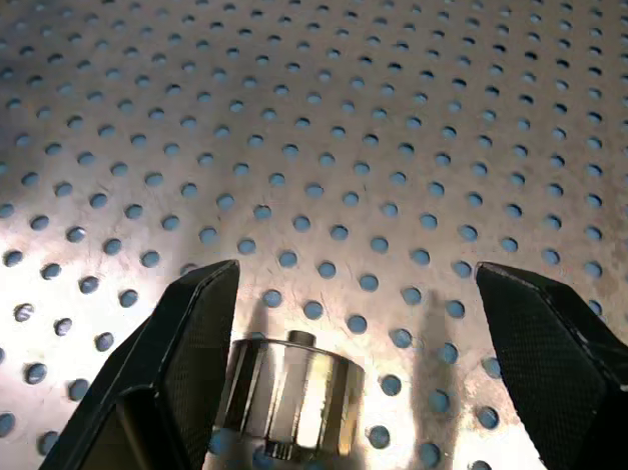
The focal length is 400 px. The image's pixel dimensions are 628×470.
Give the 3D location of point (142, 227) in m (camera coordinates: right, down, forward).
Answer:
(-0.064, -0.003, 0.146)

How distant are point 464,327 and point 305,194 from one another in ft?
0.25

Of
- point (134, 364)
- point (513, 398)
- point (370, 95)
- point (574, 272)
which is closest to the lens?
point (134, 364)

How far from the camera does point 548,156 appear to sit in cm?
17.0

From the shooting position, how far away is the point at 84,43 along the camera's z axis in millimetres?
189

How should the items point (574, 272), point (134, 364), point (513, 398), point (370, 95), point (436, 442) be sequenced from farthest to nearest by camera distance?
point (370, 95) > point (574, 272) > point (436, 442) > point (513, 398) > point (134, 364)

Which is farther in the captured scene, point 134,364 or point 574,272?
point 574,272

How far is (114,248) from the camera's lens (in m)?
0.14

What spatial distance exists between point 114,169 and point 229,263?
3.50 inches

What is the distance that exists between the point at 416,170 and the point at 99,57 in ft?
0.52

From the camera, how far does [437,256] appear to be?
0.15 m

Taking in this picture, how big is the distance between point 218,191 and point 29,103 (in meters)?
0.10

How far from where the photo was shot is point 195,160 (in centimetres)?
16.0

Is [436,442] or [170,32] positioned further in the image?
[170,32]

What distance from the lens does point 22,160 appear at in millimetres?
157

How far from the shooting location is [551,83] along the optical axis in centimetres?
19.0

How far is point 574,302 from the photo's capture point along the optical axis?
0.07 m

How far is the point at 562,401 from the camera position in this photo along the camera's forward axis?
6.7 centimetres

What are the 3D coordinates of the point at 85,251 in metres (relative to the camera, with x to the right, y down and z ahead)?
(-0.082, 0.006, 0.141)

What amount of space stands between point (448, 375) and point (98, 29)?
0.728 ft

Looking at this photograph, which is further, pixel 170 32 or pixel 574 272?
pixel 170 32

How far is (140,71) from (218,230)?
94 mm

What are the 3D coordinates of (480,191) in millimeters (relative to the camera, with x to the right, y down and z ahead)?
(68, -18, 160)
